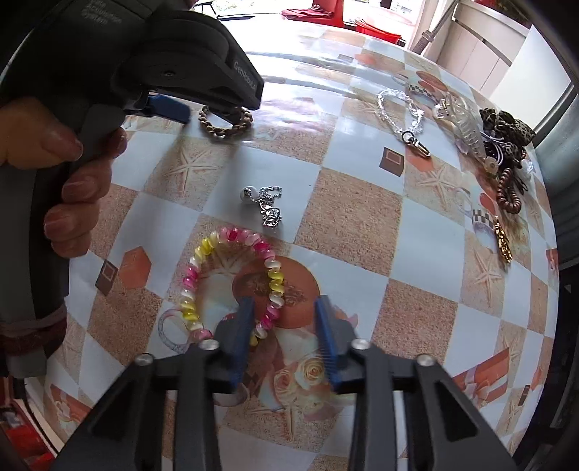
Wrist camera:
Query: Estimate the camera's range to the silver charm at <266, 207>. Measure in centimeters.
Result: 14.5 centimeters
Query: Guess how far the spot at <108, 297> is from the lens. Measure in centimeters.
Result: 12.9 centimeters
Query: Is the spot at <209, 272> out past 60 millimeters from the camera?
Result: yes
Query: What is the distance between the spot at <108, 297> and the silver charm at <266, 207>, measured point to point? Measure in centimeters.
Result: 14.1 centimeters
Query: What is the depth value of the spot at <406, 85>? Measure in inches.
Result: 7.6 inches
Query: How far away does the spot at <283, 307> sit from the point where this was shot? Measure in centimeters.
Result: 12.8 centimeters
